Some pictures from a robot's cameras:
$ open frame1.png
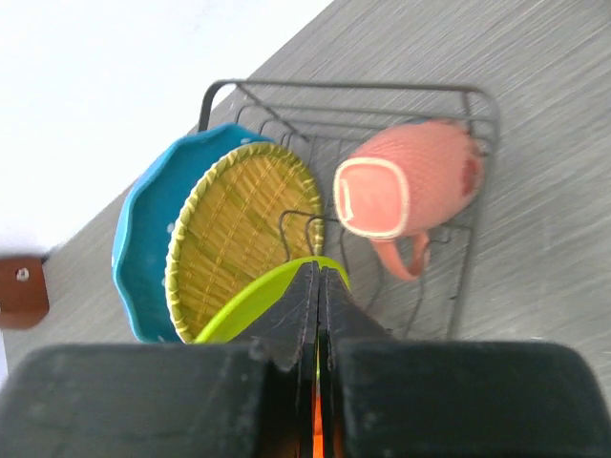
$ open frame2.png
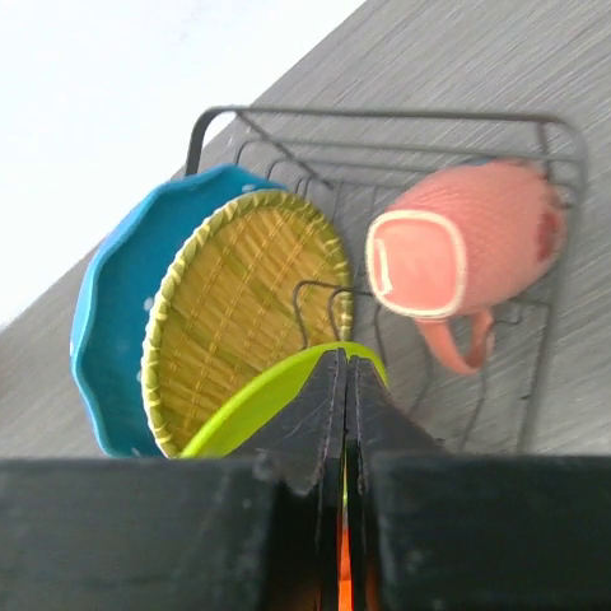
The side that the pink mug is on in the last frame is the right.
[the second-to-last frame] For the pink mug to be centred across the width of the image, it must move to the left.
